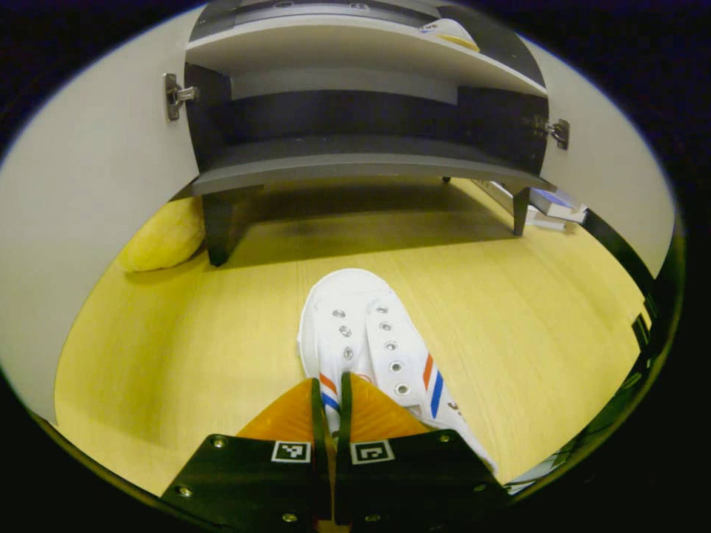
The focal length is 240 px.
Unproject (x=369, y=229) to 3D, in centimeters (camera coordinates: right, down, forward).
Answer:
(1.9, -5.8, 31.8)

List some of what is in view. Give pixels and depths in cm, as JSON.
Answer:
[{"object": "yellow wooden floor", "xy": [166, 354], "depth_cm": 16.0}]

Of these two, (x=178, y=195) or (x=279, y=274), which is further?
(x=279, y=274)

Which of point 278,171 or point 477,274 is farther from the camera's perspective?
point 477,274

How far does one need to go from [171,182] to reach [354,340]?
0.200m

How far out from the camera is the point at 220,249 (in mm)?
248

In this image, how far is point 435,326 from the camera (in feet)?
0.672

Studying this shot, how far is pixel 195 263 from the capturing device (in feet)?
0.839

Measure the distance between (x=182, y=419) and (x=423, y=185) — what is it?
549 mm

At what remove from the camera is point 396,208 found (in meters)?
0.365

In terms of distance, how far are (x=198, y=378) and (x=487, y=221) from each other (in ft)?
1.524

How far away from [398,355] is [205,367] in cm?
16.3

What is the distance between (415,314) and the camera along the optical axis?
0.215 meters

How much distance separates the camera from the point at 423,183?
455 millimetres

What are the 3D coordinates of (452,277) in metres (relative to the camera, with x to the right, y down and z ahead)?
(0.112, 0.013, 0.255)

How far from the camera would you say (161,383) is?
136mm

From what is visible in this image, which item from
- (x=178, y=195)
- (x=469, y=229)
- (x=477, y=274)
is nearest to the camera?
(x=178, y=195)

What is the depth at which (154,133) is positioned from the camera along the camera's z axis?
3.88 inches
